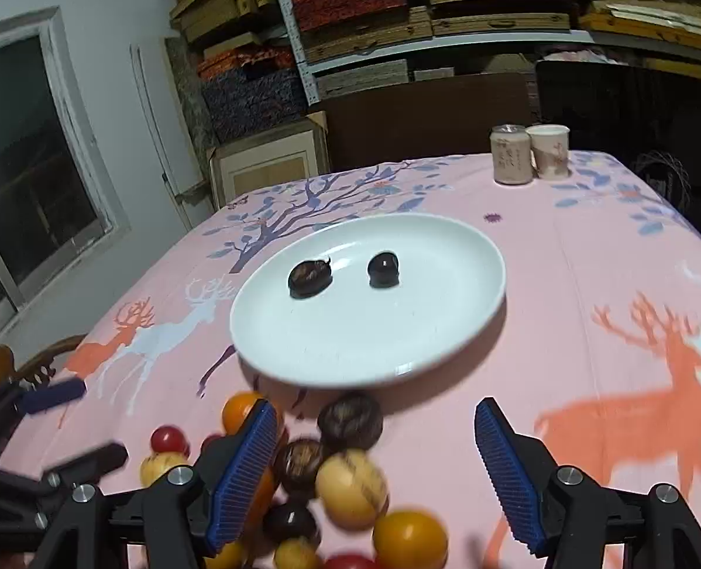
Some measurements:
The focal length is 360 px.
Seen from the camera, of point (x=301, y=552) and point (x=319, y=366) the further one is point (x=319, y=366).
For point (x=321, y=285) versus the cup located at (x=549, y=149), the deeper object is the cup located at (x=549, y=149).
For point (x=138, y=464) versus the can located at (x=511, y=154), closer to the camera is point (x=138, y=464).
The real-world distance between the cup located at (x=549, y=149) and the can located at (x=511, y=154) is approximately 7 cm.
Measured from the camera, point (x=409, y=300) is 33 cm away.
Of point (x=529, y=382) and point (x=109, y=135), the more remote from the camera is point (x=109, y=135).
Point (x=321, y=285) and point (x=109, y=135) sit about 146 cm from each other.
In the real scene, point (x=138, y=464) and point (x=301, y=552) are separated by 18 cm, point to point.
